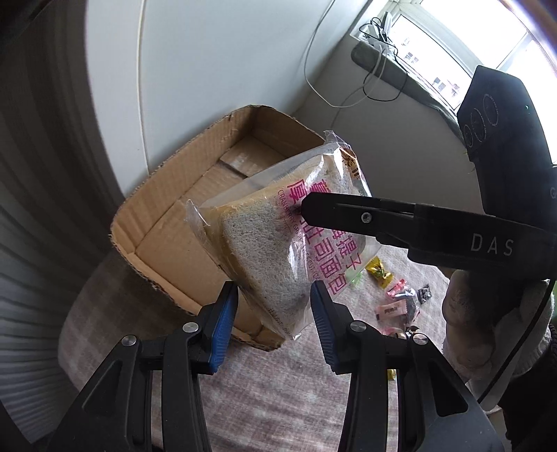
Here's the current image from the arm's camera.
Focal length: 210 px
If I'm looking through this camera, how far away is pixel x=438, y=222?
5.1 cm
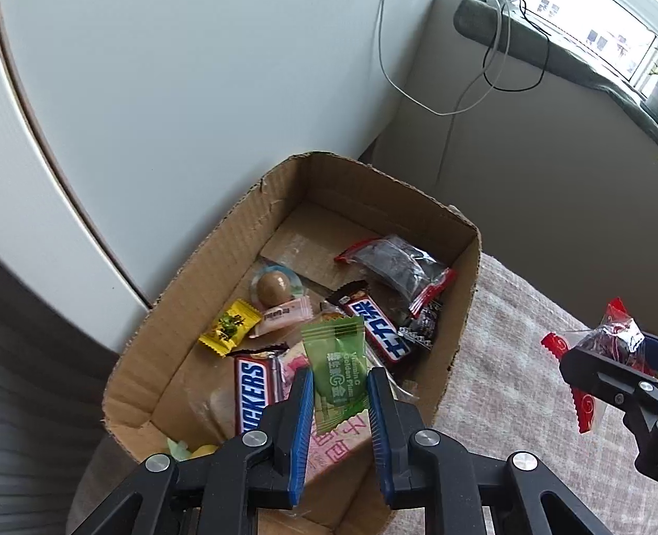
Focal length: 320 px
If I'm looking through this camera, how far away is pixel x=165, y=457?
6.3 cm
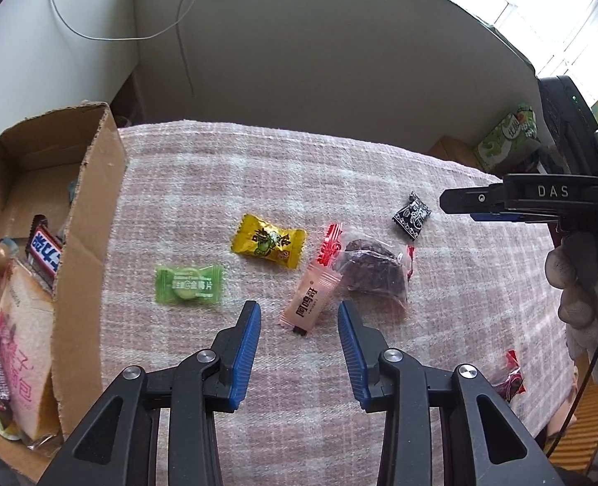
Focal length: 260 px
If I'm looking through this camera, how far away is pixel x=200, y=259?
16.6 cm
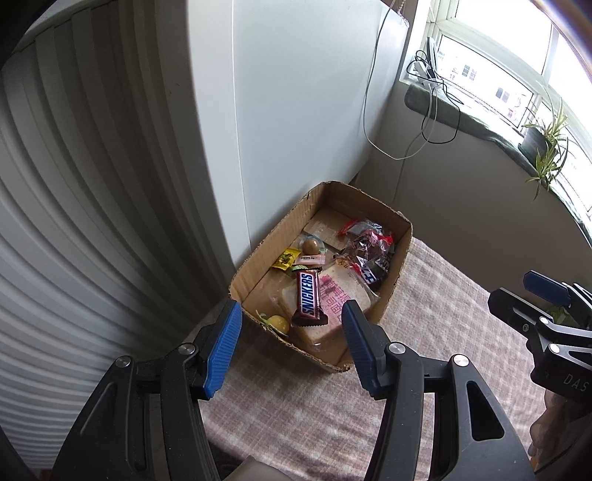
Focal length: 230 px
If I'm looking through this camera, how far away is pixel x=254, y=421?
21.7 cm
